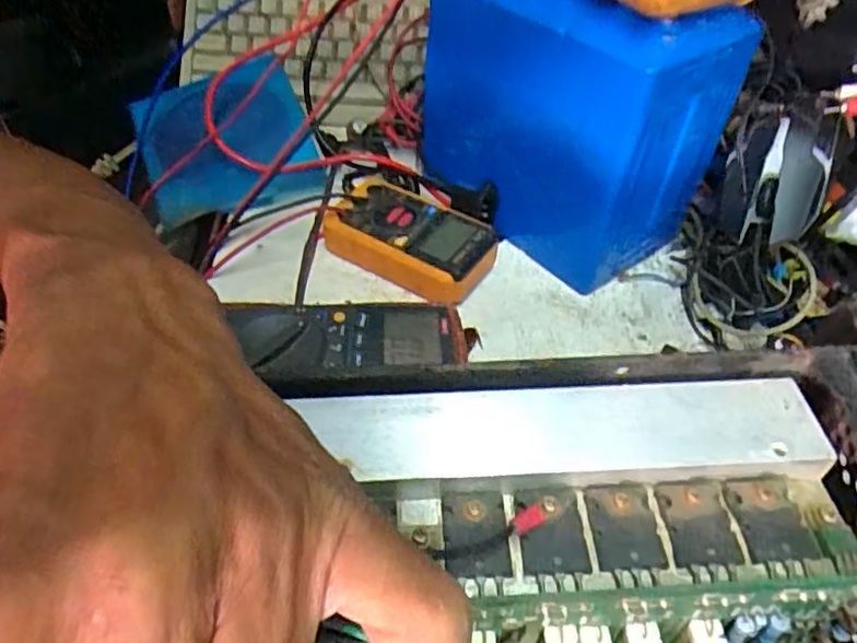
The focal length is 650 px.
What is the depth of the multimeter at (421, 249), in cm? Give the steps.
Edge pixels: (330, 205), (481, 281)
Physical span ≈ 11.8 cm
Span in the image = √((481 - 330)² + (281 - 205)²) = 169 px
Depth = focal length · physical span / span in the image = 650 · 11.8 / 169 = 45.4 cm
